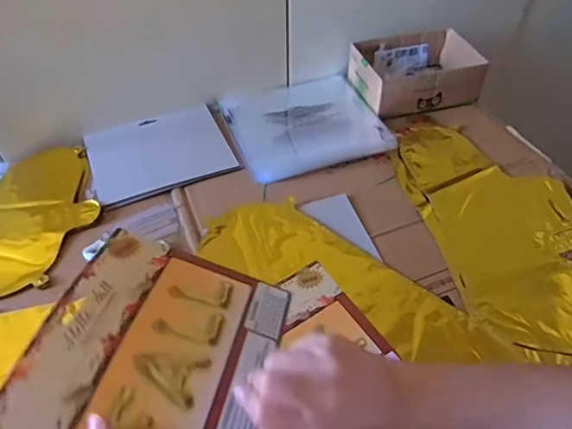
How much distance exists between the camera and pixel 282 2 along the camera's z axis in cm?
74.4

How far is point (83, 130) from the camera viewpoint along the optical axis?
0.751 metres

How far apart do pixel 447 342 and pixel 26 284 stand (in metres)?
0.480

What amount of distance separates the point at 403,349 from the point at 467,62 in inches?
21.09

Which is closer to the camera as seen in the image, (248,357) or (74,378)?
(74,378)

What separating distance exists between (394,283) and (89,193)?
42.4 centimetres

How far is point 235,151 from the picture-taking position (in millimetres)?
721

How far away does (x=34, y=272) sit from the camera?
577 millimetres

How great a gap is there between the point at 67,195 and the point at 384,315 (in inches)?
17.73

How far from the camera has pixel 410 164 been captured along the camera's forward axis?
71.6cm

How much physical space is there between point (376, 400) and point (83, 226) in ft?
1.465

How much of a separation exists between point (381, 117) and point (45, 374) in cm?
61.9

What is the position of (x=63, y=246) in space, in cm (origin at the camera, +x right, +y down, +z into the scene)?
(-27.5, 4.0, 60.4)

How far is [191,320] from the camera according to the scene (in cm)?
37.5

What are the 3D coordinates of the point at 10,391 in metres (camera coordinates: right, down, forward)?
(-0.174, 0.112, 0.309)

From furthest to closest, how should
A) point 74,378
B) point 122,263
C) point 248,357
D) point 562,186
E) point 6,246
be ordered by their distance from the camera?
point 562,186 → point 6,246 → point 122,263 → point 248,357 → point 74,378

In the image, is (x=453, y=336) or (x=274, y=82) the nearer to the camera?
(x=453, y=336)

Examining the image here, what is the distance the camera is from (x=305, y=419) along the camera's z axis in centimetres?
30.5

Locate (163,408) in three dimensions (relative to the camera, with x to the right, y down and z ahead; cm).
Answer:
(-8.0, 12.7, 32.0)

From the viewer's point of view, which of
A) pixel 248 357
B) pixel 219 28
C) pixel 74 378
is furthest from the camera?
pixel 219 28

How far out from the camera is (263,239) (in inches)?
23.83

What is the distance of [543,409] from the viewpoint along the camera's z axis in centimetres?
37.2

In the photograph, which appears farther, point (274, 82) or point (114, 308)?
point (274, 82)
